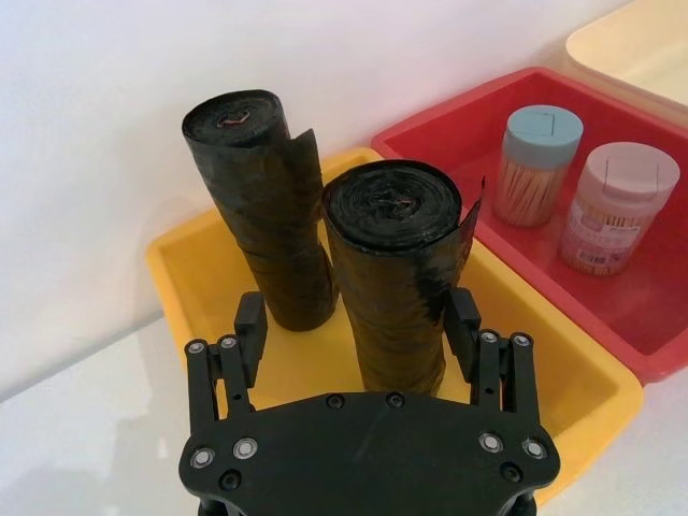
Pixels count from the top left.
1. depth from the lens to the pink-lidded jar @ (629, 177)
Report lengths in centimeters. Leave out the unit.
25.2
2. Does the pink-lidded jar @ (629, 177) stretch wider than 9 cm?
No.
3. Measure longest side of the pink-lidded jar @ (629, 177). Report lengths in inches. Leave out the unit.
3.6
